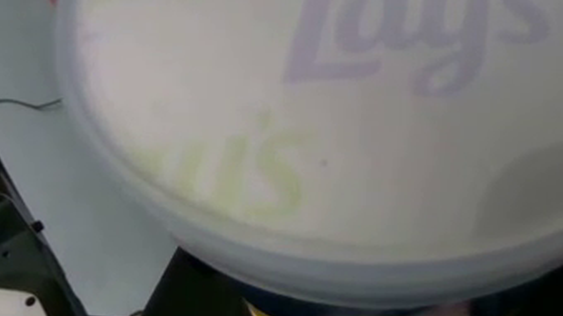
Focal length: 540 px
measured depth of pixel (25, 182) ... 139 cm
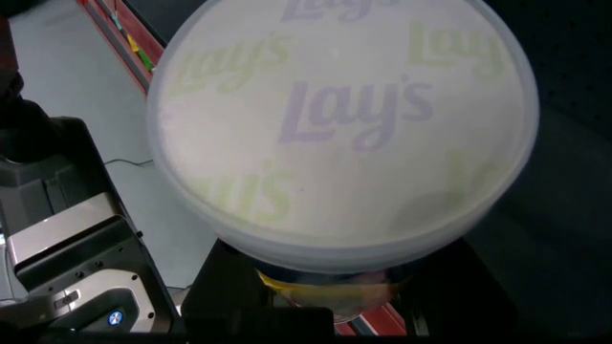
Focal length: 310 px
measured depth of pixel (70, 212) ... 48 cm
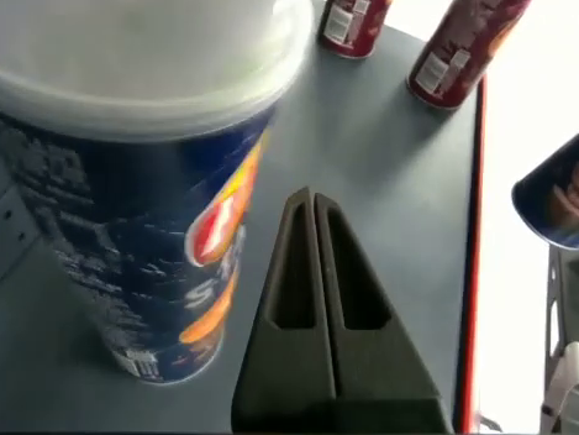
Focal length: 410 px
measured depth of pixel (480, 305) ... 29 cm
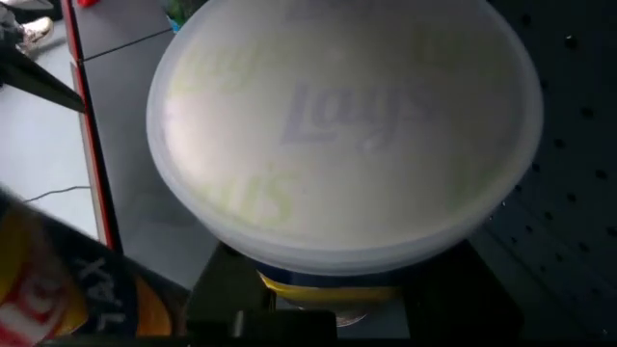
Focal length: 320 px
measured depth of pixel (536, 225) ... 22 cm
